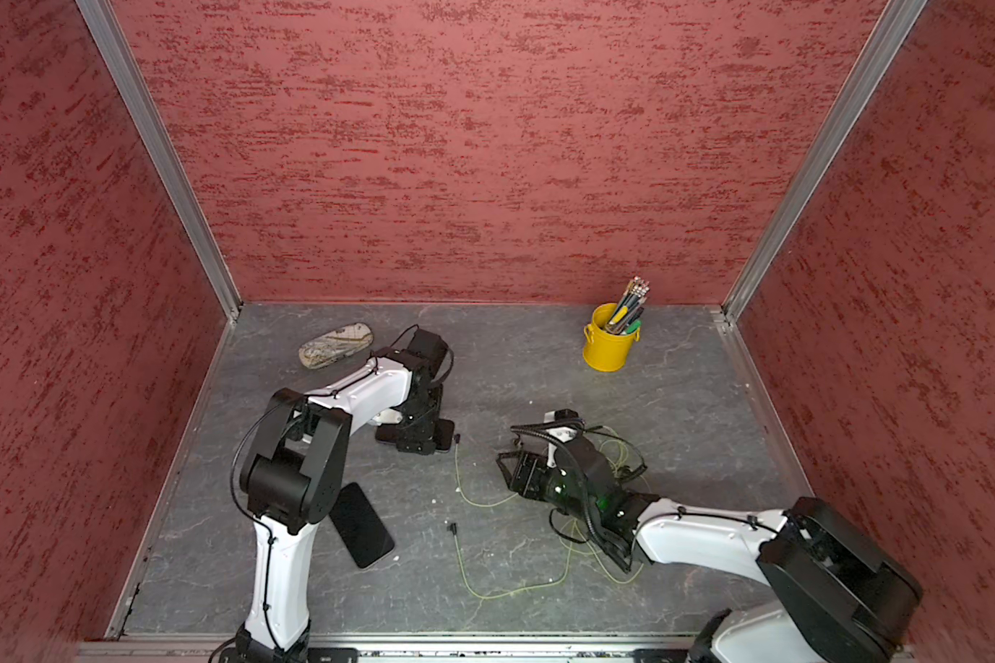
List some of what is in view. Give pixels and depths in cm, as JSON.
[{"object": "purple-edged smartphone", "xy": [370, 539], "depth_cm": 91.3}, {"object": "pens in cup", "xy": [626, 317], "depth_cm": 104.7}, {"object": "yellow pen cup", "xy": [606, 351], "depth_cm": 109.5}]
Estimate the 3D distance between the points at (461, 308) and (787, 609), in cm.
86.6
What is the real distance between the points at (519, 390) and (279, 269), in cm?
61.1
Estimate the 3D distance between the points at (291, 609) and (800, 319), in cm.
103.5
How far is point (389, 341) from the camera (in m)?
1.179
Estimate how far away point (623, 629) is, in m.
0.808
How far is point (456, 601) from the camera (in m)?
0.829
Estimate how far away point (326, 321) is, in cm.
121.1
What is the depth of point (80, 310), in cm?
77.6
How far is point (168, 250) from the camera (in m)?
1.000
